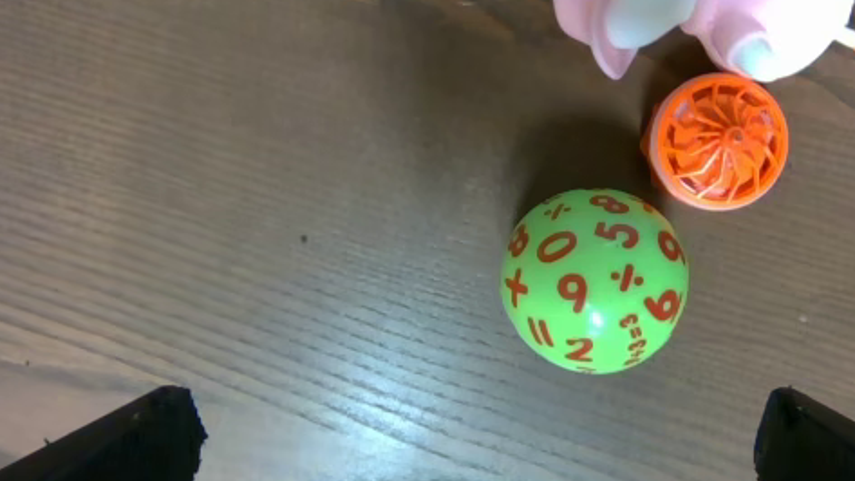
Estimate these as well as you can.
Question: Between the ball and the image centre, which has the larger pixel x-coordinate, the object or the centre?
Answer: the object

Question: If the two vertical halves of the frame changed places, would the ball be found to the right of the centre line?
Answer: no

